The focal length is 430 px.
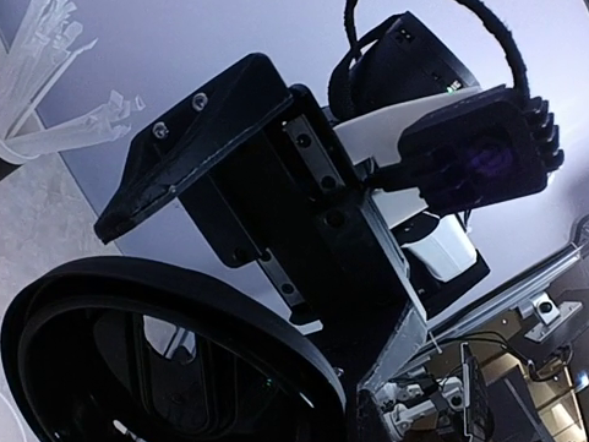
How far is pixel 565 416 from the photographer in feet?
11.154

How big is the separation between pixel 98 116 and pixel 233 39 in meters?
0.355

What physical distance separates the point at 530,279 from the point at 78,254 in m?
0.775

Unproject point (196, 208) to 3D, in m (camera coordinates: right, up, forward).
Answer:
(-0.041, 0.005, 0.177)

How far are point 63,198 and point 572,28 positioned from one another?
903 millimetres

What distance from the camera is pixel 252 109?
0.142 meters

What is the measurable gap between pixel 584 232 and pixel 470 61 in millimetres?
404

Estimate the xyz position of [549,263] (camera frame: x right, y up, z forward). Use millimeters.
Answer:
(488, -89, 732)

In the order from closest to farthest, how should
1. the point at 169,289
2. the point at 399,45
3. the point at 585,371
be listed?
the point at 169,289, the point at 399,45, the point at 585,371

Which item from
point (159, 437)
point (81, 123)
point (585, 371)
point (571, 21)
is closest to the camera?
point (159, 437)

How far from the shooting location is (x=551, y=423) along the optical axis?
340.4 centimetres

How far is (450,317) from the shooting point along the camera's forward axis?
0.775 meters

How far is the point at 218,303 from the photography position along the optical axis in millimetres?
75

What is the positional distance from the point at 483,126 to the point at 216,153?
8.4 cm

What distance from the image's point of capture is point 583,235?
0.714 m

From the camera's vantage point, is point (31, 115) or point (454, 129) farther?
point (31, 115)

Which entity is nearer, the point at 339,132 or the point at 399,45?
the point at 339,132

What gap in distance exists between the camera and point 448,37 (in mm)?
627

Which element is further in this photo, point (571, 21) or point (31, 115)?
point (571, 21)

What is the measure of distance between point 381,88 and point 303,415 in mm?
185

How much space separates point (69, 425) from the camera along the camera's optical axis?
0.108 m

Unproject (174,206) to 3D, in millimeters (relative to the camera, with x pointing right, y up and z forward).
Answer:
(-206, 24, 725)

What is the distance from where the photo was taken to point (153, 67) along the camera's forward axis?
2.171ft
